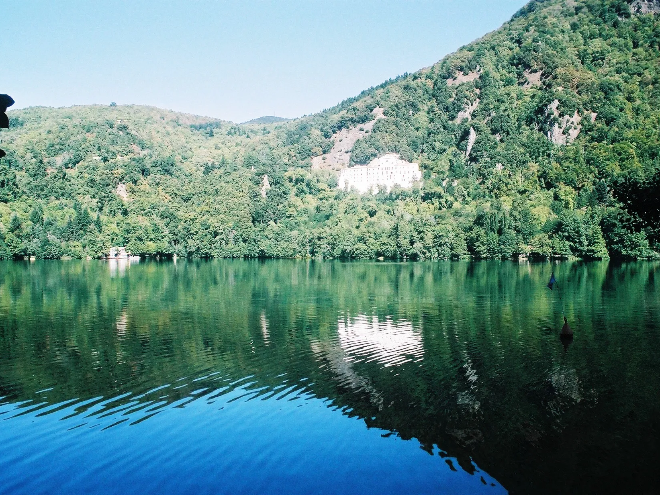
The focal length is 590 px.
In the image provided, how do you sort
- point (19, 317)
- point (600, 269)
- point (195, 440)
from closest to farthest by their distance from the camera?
point (195, 440), point (19, 317), point (600, 269)

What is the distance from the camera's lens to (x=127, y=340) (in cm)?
2764

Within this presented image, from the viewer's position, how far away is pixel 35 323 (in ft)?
107

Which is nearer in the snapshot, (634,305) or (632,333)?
(632,333)

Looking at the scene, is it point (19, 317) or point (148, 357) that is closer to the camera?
point (148, 357)

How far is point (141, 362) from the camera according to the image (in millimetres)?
22689

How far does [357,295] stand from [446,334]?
2048 centimetres

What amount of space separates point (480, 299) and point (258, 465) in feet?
114

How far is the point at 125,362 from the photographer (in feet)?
74.3

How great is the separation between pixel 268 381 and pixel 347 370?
3216 mm

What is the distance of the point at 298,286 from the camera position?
59.3 metres

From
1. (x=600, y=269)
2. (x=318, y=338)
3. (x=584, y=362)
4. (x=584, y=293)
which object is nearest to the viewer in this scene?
(x=584, y=362)

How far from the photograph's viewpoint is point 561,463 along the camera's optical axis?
13.1 m

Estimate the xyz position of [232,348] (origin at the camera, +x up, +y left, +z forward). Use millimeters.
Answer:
(-4456, 4268, 25688)

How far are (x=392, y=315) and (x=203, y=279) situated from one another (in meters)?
38.9

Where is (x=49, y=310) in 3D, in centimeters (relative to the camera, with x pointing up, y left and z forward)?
(-414, 1845, 3851)

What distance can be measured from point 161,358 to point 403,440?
12366mm

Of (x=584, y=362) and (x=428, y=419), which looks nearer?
(x=428, y=419)

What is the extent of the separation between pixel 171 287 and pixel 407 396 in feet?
142

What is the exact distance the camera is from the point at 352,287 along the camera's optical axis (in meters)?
58.4

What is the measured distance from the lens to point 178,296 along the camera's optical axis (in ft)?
160

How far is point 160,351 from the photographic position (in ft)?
81.3

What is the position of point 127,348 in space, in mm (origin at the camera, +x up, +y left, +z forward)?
(-4404, 8836, 25487)
